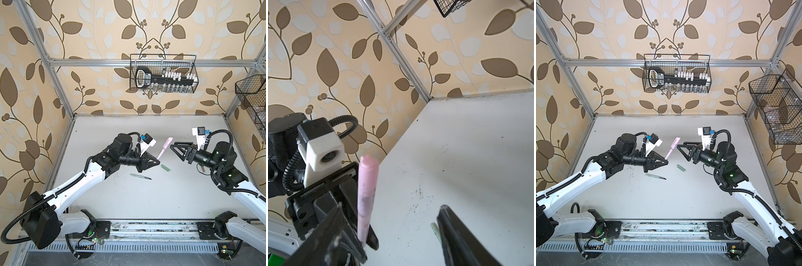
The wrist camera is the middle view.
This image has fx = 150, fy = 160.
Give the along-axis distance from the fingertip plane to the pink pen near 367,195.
13mm
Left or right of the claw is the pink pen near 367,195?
Left
